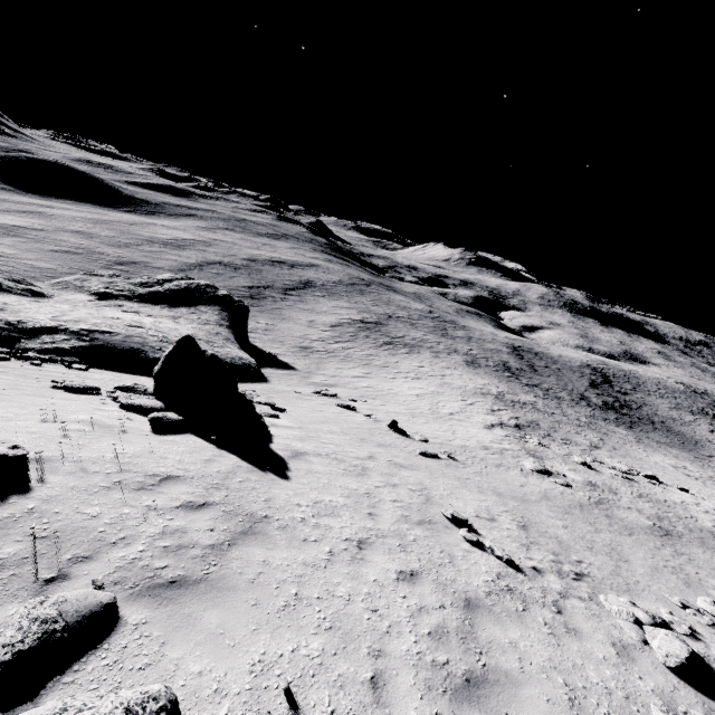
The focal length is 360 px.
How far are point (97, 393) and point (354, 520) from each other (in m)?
11.0

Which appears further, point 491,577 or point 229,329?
point 229,329

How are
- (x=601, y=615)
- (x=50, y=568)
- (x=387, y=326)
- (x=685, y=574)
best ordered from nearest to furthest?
1. (x=50, y=568)
2. (x=601, y=615)
3. (x=685, y=574)
4. (x=387, y=326)

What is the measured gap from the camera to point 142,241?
241 feet

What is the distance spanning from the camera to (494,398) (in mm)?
35969

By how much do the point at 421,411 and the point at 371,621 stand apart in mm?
21676

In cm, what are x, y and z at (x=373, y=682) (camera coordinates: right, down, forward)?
(19, 389, 429)

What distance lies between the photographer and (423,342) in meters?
56.2

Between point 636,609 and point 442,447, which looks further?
point 442,447

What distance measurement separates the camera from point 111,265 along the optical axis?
5303 cm

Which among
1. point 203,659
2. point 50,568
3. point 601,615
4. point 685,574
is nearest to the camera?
point 203,659

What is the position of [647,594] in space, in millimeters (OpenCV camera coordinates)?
(7381, 6044, 9102)

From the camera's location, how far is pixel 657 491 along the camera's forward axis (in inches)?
815

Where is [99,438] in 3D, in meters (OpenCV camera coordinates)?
(-5.89, 1.85, 8.17)

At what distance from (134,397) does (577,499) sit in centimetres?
1758

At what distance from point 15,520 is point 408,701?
18.9 feet

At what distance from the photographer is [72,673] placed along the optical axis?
3.42 meters

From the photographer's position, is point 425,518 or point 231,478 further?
point 425,518

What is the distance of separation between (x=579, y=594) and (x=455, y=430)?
1454cm

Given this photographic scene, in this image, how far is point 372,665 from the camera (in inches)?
177

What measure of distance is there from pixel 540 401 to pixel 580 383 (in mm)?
24166

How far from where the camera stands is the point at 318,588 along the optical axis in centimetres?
551

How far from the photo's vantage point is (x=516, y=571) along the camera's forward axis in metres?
8.10
